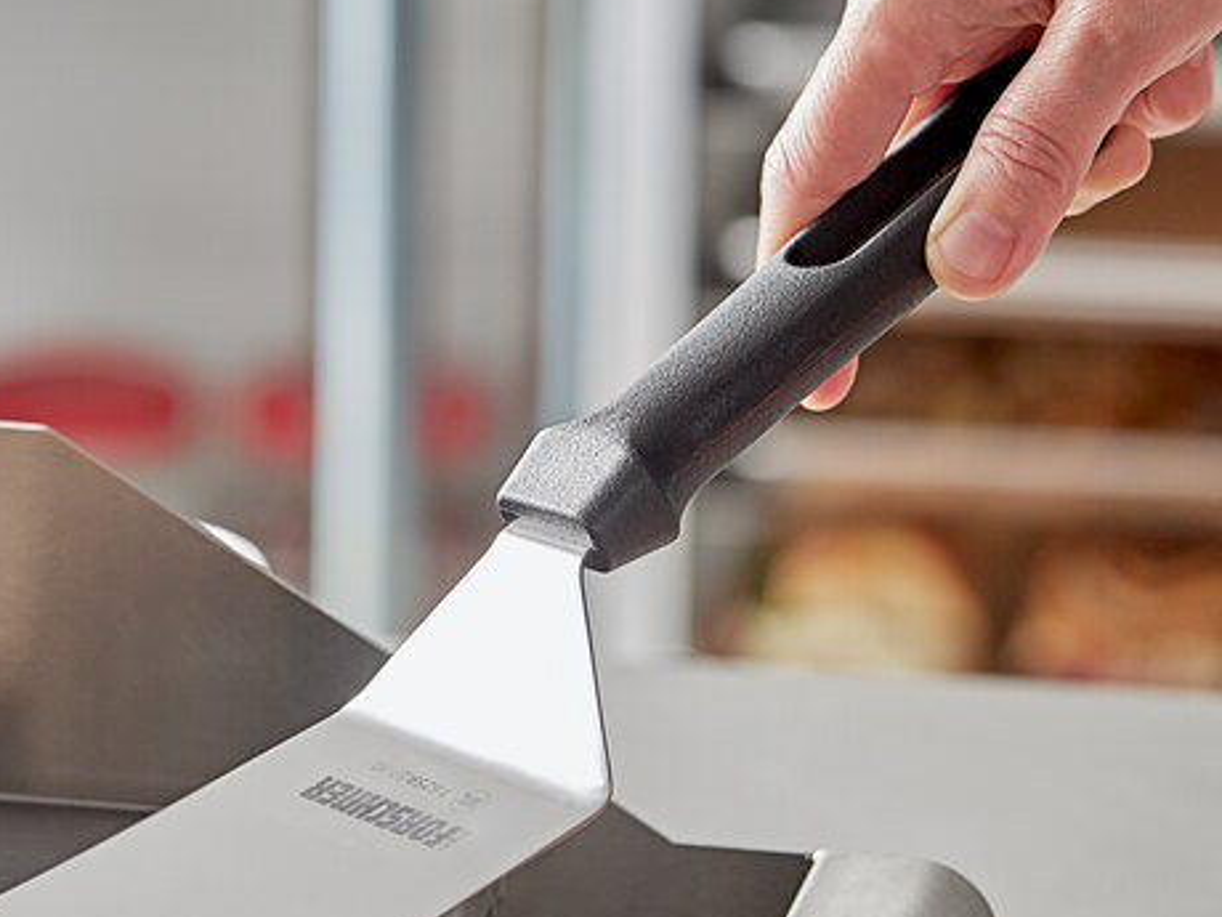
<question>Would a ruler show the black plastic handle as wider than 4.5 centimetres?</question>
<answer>No.</answer>
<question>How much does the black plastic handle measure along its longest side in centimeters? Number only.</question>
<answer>15.1</answer>
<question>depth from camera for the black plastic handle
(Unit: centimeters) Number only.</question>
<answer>84.5</answer>
